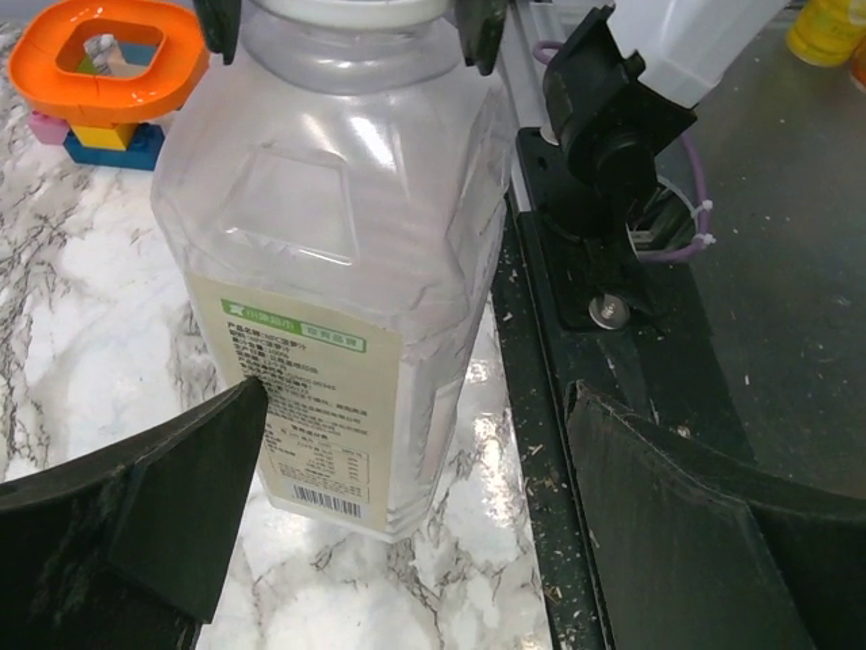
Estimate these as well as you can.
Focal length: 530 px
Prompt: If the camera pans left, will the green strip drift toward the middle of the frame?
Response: yes

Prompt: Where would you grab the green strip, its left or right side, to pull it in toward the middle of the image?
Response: right

